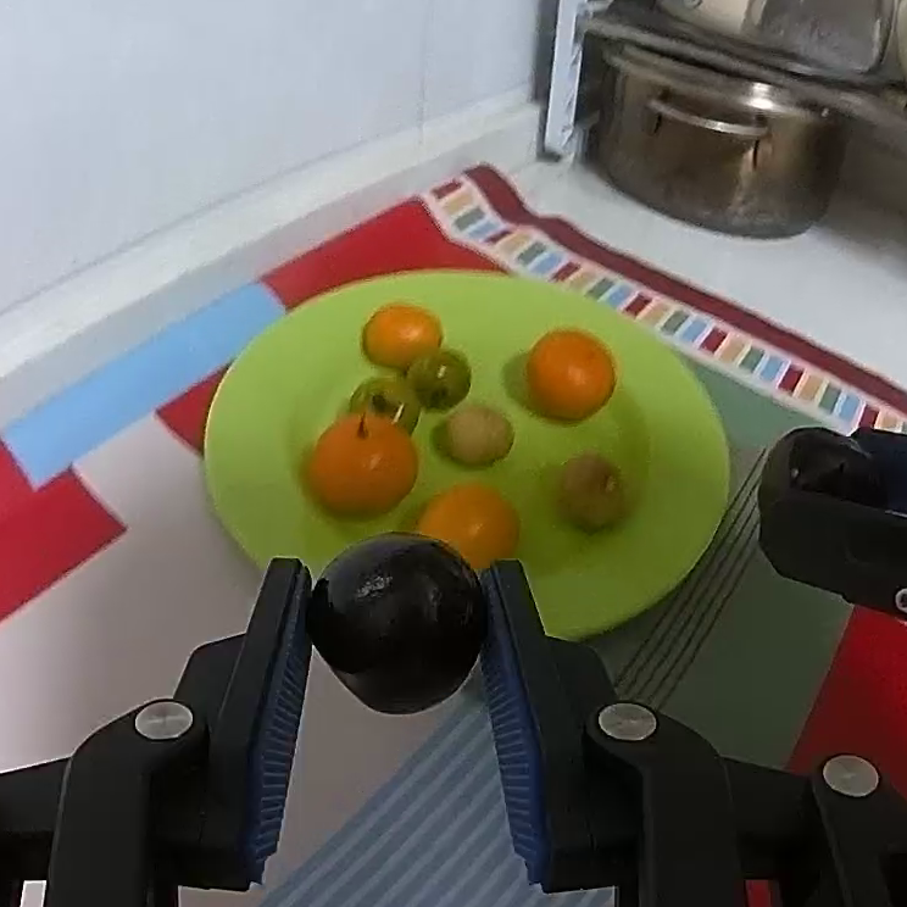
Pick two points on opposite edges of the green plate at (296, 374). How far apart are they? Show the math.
True span ≈ 21.9 cm
Opposite edges: (224, 379), (725, 502)
Span in the image = sqrt((725 - 224)^2 + (502 - 379)^2) = 516 px
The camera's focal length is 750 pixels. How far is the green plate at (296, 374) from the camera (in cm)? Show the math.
Depth = focal length * true span / span in the image = 750 * 21.9 / 516 = 31.8 cm
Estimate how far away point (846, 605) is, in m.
0.255
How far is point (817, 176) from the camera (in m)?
0.455
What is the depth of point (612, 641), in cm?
24.9
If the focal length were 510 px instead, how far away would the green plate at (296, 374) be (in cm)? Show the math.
Depth = focal length * true span / span in the image = 510 * 21.9 / 516 = 21.6 cm
